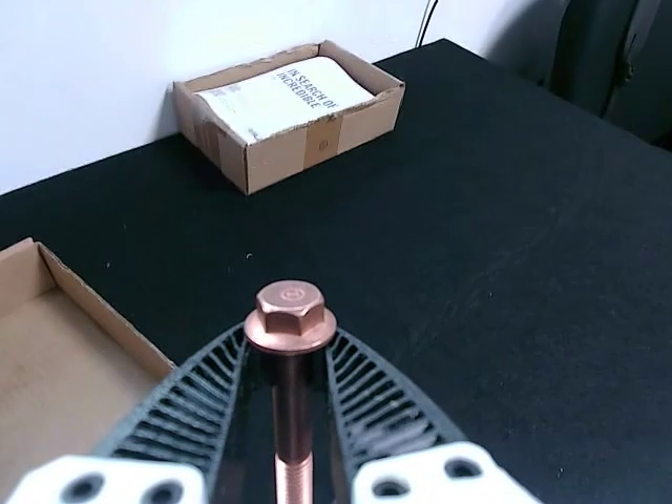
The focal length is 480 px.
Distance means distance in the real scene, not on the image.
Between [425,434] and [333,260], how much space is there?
0.282m

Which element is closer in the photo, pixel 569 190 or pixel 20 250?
pixel 20 250

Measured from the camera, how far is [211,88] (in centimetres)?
41.0

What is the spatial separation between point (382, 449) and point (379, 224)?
0.322 m

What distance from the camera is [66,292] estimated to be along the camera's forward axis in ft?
0.953

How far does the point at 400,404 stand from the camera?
3.49 inches

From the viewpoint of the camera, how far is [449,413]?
29.4cm

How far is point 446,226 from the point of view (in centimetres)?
40.4

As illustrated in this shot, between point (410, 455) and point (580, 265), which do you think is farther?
point (580, 265)

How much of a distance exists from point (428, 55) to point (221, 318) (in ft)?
1.557

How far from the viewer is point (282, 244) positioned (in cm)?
36.6

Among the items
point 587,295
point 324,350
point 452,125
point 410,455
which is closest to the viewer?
point 410,455

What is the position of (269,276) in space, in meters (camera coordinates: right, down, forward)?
(-0.041, 0.023, 0.343)

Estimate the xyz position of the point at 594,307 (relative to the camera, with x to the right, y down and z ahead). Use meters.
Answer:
(0.203, 0.047, 0.361)

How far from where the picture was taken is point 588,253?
0.401m

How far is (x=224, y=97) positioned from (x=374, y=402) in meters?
0.361

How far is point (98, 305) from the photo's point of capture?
0.263 meters
